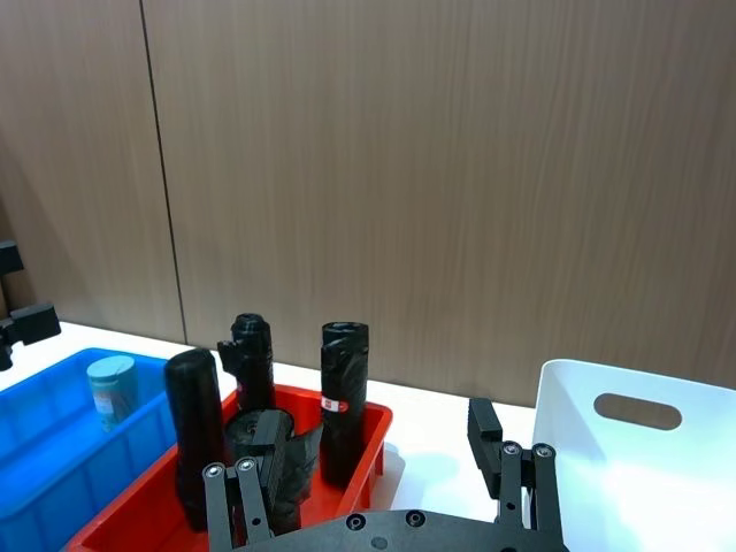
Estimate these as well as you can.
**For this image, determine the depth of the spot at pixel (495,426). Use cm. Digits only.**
14.4

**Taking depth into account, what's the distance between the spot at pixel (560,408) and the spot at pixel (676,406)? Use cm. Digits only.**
10.7

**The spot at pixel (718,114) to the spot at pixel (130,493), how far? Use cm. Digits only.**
62.9

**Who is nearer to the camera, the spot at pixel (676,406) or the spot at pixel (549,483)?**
spot at pixel (549,483)

